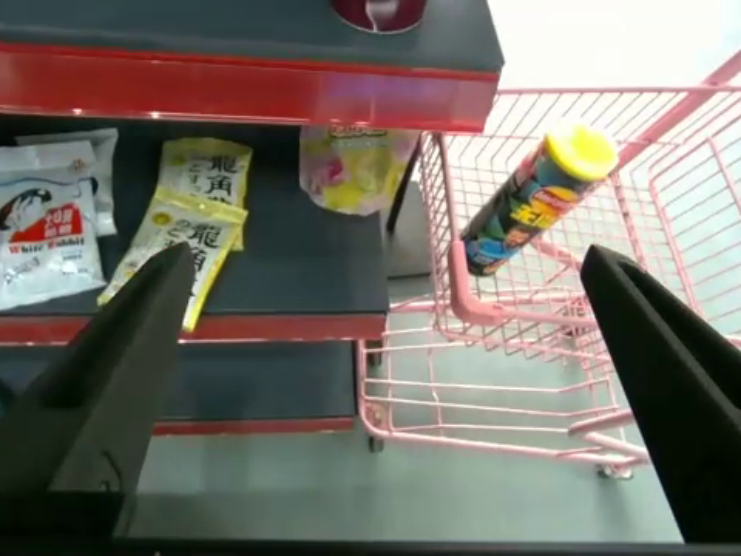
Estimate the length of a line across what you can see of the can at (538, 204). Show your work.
Physical span ≈ 7.0 cm
Opposite edges: (511, 174), (555, 222)
Apparent span = √((555 − 511)² + (222 − 174)²) = 65 px
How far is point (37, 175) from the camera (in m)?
0.672
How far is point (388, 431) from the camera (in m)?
1.025
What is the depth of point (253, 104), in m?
0.323
